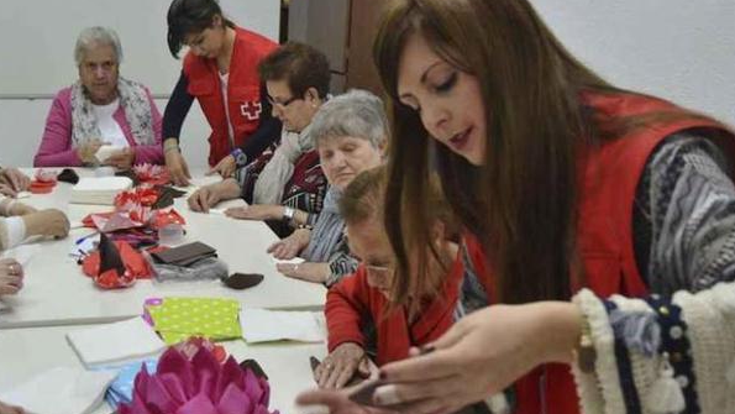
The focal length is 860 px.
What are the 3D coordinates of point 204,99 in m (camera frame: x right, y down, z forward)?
(-0.80, -0.53, 4.13)

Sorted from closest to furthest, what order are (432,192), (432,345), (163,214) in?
(432,345), (432,192), (163,214)

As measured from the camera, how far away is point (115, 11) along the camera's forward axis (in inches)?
222

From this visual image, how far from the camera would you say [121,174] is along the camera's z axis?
397 centimetres

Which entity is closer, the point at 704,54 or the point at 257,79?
the point at 704,54

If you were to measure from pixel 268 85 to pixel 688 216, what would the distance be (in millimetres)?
2549

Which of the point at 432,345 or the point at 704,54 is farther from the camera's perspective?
the point at 704,54

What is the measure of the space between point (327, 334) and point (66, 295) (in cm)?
82

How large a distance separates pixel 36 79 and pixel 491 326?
5319 millimetres

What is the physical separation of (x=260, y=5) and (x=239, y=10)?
0.50 ft

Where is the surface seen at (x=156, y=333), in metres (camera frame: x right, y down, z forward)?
(-0.53, 0.32, 2.12)

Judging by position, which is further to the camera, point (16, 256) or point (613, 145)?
point (16, 256)

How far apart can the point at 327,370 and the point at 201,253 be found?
0.88 m

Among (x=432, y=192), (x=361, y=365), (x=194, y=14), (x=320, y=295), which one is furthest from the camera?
(x=194, y=14)

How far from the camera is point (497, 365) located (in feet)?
2.77

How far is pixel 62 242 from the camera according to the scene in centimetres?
291

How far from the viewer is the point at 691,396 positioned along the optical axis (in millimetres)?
871

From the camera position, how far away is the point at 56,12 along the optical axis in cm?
548

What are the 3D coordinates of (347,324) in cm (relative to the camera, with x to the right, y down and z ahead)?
(-5, 28, 204)

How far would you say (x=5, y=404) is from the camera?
5.32 feet

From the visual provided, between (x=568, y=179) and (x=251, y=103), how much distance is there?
3.04 metres

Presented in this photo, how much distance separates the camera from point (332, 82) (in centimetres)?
477

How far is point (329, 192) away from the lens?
2.97 metres
